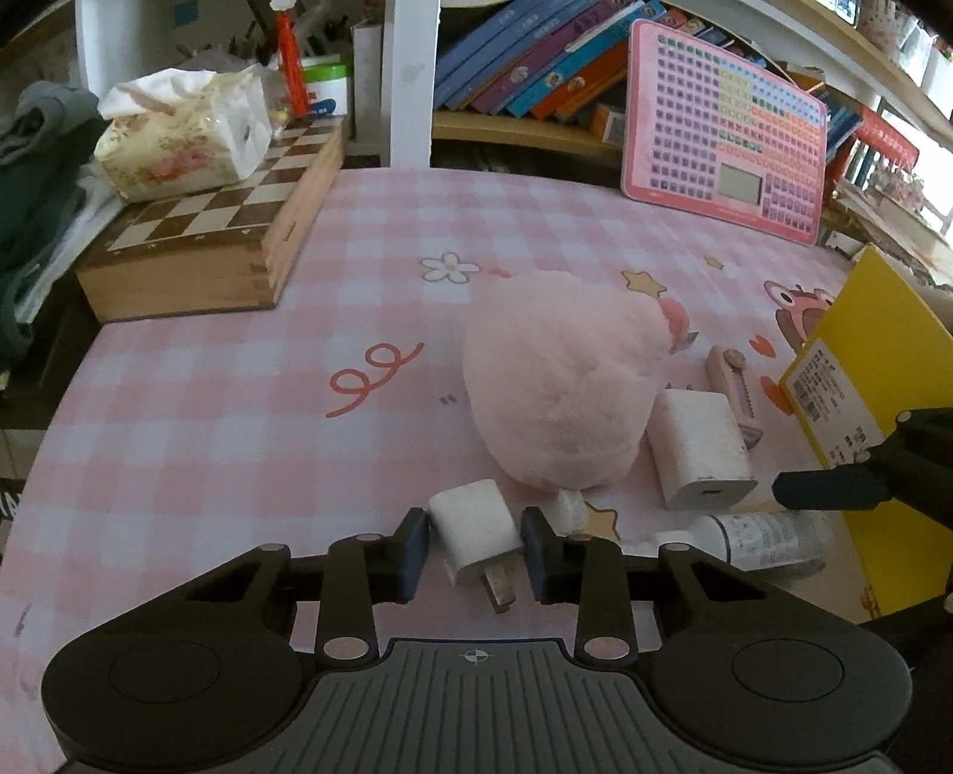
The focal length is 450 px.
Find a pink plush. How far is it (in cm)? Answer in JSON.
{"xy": [559, 386], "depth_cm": 13.9}
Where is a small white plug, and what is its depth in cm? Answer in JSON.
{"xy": [476, 532], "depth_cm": 13.6}
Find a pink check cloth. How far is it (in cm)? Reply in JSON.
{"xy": [196, 417], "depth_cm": 18.8}
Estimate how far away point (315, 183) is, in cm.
29.8
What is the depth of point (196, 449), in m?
0.18
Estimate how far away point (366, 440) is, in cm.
19.2
